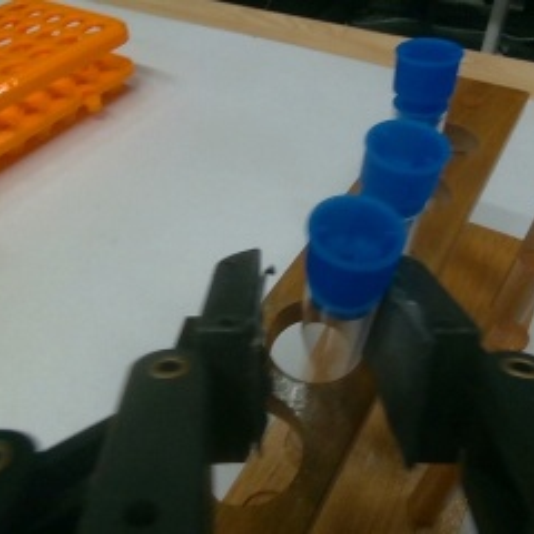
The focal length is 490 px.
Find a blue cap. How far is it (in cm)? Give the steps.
Pixel: (357, 228)
Edge pixels: (308, 258), (397, 258)
Size in the image = 397 - 308 = 89 px
True size ≈ 1.3 cm
Distance = focal length * true size / size in the image = 490 * 1.3 / 89 = 7.2 cm
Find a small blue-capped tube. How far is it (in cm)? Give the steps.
Pixel: (428, 56)
Edge pixels: (395, 74), (454, 87)
Size in the image = sqrt((454 - 395)^2 + (87 - 74)^2) = 60 px
True size ≈ 1.4 cm
Distance = focal length * true size / size in the image = 490 * 1.4 / 60 = 11.4 cm
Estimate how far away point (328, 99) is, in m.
0.343
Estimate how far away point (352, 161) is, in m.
0.294
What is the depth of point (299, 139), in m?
0.314
